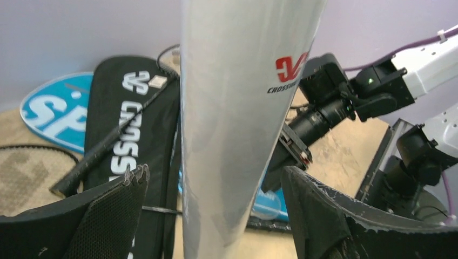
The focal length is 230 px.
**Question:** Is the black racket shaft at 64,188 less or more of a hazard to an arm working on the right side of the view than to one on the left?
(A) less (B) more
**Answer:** A

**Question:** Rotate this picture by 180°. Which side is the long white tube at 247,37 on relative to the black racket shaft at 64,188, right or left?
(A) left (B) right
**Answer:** A

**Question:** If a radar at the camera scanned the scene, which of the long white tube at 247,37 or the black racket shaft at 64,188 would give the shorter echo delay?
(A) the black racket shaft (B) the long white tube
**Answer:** B

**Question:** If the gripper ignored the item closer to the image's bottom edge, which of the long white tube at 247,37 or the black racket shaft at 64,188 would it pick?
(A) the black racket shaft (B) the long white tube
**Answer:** B

